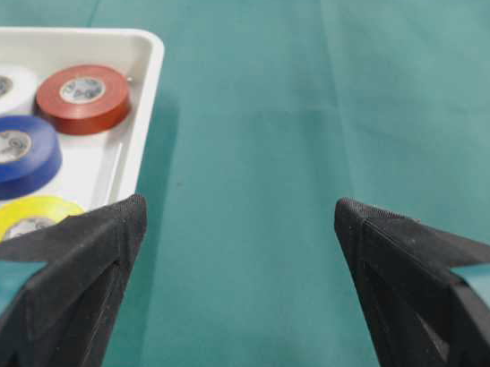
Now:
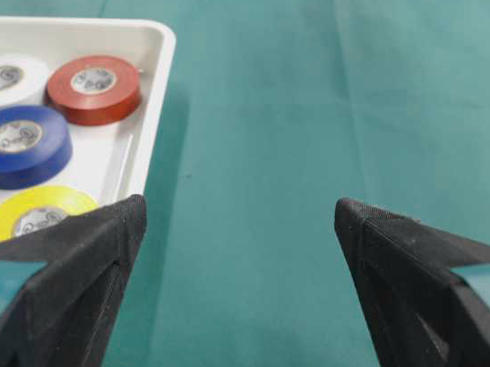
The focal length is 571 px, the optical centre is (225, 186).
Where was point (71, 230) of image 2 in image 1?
on the gripper
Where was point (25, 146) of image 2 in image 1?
[14, 156]
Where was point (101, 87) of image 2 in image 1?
[90, 96]
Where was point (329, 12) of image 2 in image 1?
[317, 18]
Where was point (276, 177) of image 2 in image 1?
[266, 184]
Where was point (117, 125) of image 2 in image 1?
[107, 134]
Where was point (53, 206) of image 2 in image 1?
[42, 216]
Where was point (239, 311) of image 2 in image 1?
[231, 319]
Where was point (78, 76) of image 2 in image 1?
[67, 85]
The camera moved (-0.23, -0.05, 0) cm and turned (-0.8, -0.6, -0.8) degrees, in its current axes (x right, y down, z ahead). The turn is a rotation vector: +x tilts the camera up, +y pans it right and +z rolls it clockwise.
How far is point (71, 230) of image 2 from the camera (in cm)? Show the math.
In image 1: it moves with the camera, so can't triangulate
Estimated depth ≈ 12.8 cm
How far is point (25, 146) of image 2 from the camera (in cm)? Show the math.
In image 1: (14, 156)
Lens distortion: small
Without the rotation = (14, 156) rotated by (0.8, 0.6, 0.8) degrees = (21, 145)
Shift in x = 21 - 25 = -4 px, too small to triangulate
Estimated depth ≈ 41.8 cm
